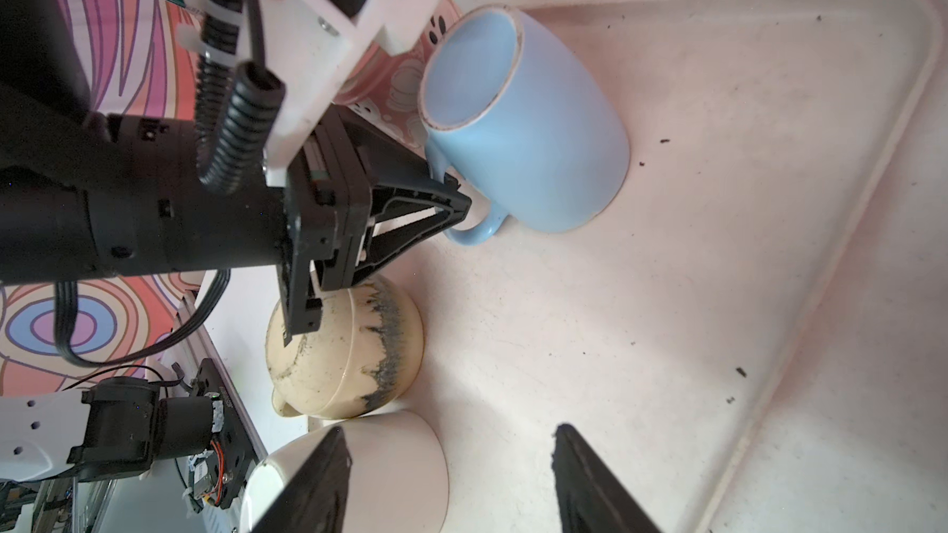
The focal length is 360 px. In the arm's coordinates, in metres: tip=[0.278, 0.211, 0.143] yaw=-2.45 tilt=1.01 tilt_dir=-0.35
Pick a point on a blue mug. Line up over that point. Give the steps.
Blue mug: pixel (519, 116)
Spot straight below the gripper: (591, 413)
Gap right in the image ≈ 0.017 m (measured in the arm's xy plane; from this camera angle, the point appears left of the landing spot)
Gap up in the image ≈ 0.111 m
Image right, in the arm's axes = (cos(yaw), sin(yaw)) = (cos(-2.45), sin(-2.45)) = (-0.770, -0.638)
Image up, in the arm's axes = (-sin(yaw), cos(yaw)) = (0.638, -0.770)
Move = gap right × image right + gap up × image up = 0.017 × (-0.770, -0.638) + 0.111 × (0.638, -0.770) = (0.058, -0.096) m
Goal = tip + move = (0.278, 0.211) + (0.058, -0.096) = (0.336, 0.115) m
Distance to move = √(0.058² + (-0.096)²) = 0.112 m
Lined up before moving (within 0.02 m)? 0.112 ≥ 0.02, so no
